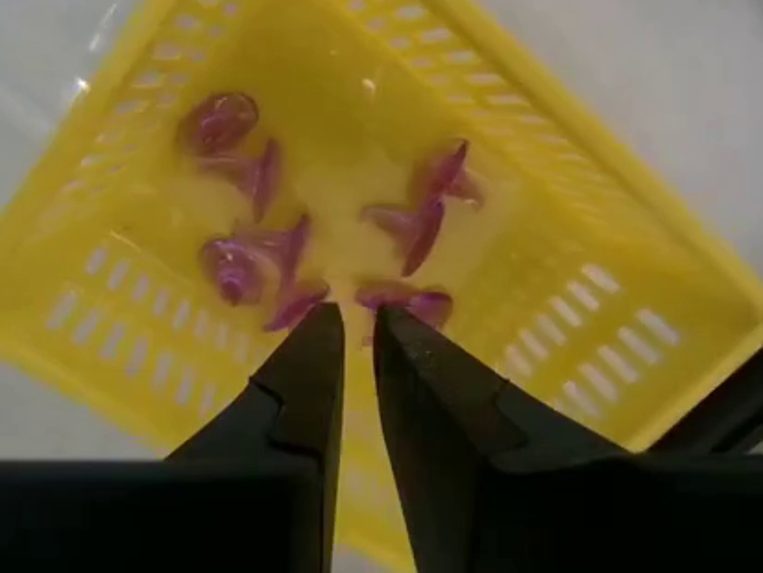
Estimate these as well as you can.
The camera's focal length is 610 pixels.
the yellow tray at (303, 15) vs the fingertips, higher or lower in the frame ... higher
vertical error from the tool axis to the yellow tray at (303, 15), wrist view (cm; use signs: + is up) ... 5.5
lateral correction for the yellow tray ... left
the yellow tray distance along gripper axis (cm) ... 7.2
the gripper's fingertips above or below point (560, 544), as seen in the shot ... above
